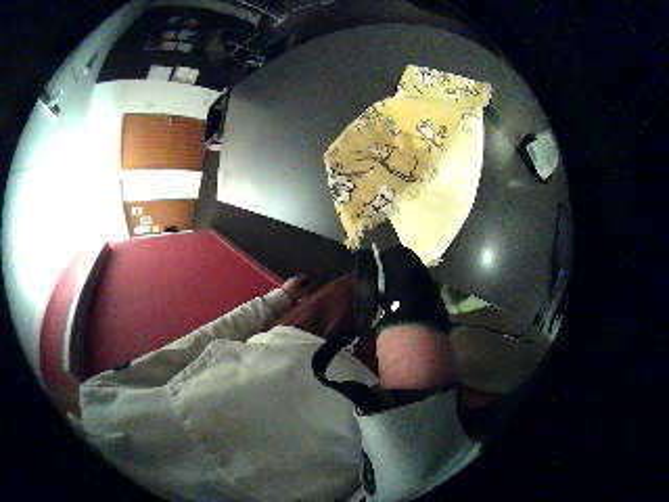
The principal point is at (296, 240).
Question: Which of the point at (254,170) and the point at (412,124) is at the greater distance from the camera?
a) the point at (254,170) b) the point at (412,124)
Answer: a

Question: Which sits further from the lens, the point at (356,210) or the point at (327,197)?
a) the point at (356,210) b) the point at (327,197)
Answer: b

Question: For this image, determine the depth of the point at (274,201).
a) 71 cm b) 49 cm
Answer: b

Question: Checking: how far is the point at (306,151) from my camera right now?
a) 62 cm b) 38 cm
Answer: b

